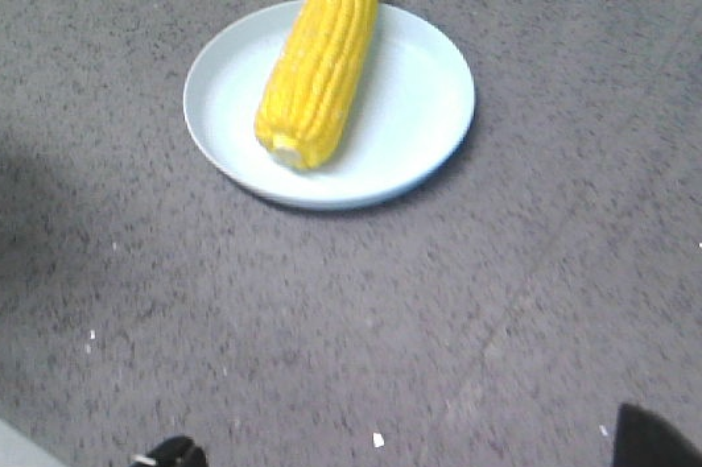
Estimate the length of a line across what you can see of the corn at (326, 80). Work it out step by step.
Real size ≈ 4.9 cm
Endpoints: (276, 63), (355, 91)
Size in the image = √((355 − 276)² + (91 − 63)²) = 84 px
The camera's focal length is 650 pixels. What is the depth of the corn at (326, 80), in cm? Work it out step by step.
Distance = focal length × real size ÷ size in the image = 650 × 4.9 ÷ 84 = 37.9 cm
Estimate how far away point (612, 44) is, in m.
0.478
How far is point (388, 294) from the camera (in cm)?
36.4
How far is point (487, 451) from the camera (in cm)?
32.0
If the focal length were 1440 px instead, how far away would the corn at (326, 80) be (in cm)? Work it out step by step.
Distance = focal length × real size ÷ size in the image = 1440 × 4.9 ÷ 84 = 84.0 cm
